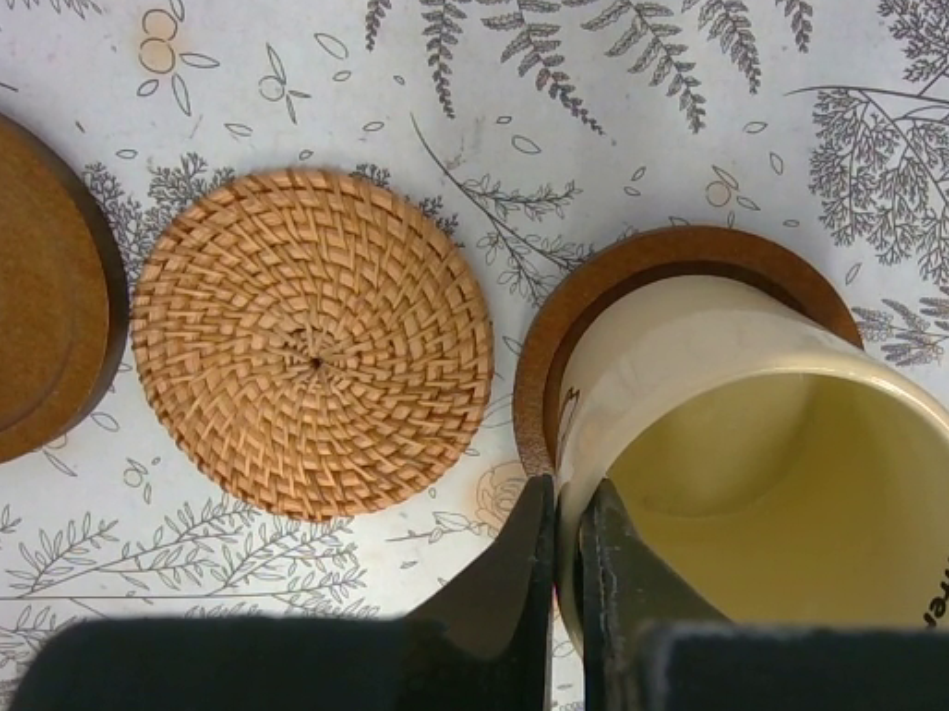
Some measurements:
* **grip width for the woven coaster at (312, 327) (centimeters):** 10.4
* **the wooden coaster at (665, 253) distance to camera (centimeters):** 20.8
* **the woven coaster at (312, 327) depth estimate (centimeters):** 21.5
